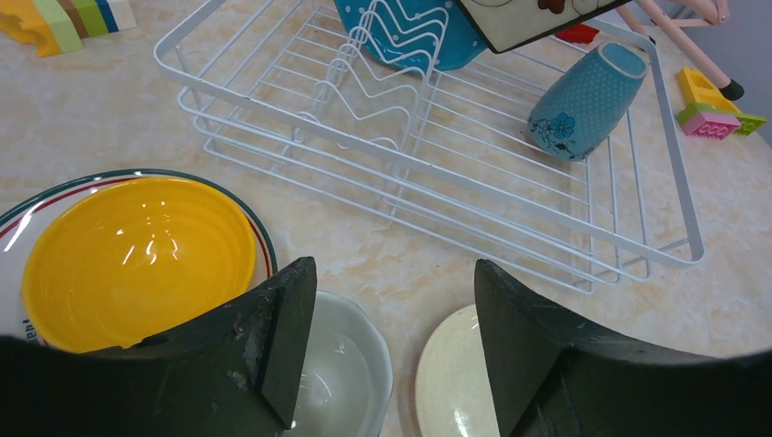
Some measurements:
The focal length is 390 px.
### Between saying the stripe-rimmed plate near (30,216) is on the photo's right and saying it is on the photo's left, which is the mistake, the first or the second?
the first

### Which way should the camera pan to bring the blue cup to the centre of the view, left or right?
right

